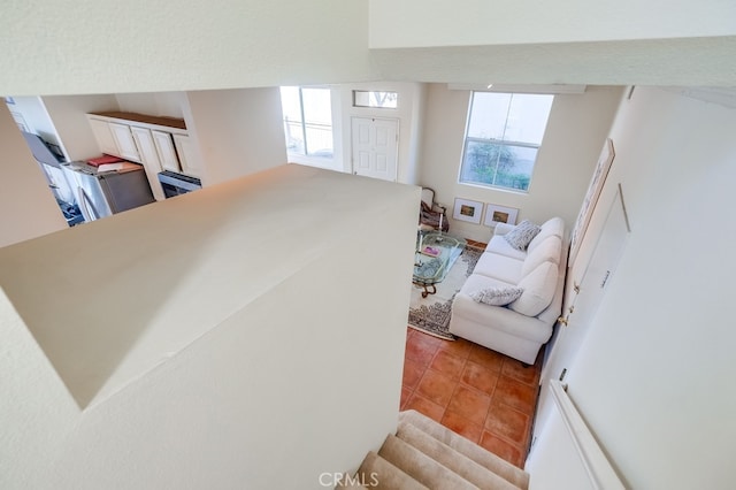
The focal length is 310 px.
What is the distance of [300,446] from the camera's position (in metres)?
1.12

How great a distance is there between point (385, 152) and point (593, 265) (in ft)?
12.7

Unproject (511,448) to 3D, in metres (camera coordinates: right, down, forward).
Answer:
(1.19, 1.69, 2.58)

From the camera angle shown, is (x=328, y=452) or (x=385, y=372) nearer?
(x=328, y=452)

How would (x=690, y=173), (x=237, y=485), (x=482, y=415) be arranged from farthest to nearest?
(x=482, y=415), (x=690, y=173), (x=237, y=485)

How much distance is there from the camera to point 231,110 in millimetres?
2436

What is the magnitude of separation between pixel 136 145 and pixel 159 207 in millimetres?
3018

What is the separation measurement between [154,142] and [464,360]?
392 cm

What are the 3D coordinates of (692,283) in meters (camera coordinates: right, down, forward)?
(1.05, 0.12, 1.01)

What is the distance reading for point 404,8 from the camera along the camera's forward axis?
0.83 m

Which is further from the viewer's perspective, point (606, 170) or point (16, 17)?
point (606, 170)

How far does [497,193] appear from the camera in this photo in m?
5.32

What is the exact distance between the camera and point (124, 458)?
1.78 ft

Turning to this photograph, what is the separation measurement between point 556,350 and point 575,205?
308cm

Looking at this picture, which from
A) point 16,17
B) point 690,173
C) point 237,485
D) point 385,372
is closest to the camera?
point 16,17

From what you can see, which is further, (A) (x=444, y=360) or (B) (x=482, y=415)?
(A) (x=444, y=360)

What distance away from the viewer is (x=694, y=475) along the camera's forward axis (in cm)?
83

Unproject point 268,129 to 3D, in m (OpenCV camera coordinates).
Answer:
(-0.89, -1.03, 2.77)

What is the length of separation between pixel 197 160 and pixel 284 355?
92.0 inches

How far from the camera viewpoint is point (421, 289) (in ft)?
14.2

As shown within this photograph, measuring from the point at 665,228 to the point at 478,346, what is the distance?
8.40 feet

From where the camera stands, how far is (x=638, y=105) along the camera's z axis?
2480 mm

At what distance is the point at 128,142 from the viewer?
3430 mm
